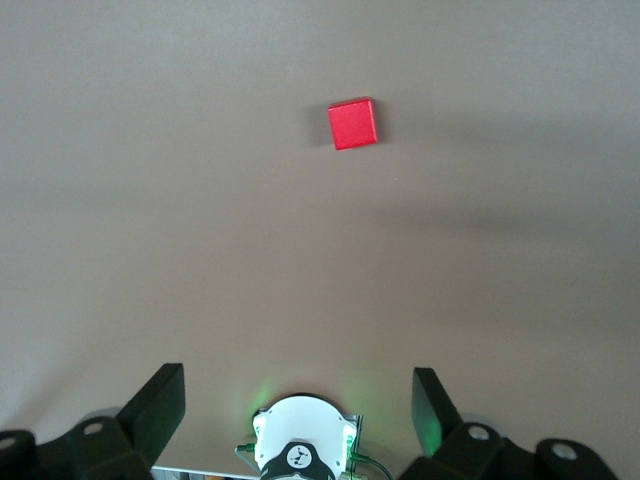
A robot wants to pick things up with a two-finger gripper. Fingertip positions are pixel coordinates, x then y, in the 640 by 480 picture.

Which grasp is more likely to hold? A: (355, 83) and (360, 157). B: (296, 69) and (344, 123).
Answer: A

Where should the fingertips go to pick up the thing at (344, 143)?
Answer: [[324, 128], [382, 115]]

